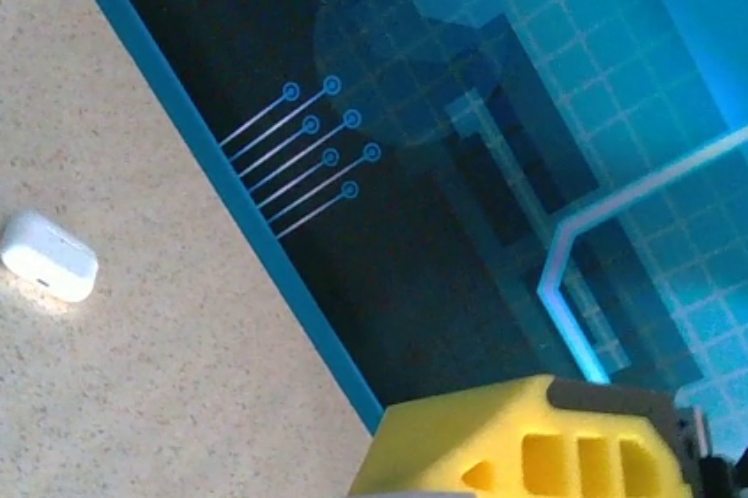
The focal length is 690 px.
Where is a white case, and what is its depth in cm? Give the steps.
Location: (48, 256)
Edge pixels: (34, 283), (63, 231)
Size in pixels = sqrt((63 - 34)**2 + (283 - 231)**2) = 60 px
Real size ~ 3.8 cm
Distance from the camera = focal length * real size / size in pixels = 690 * 3.8 / 60 = 43.7 cm
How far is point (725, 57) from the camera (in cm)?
55.1
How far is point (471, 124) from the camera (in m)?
0.625
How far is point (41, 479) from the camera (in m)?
0.365
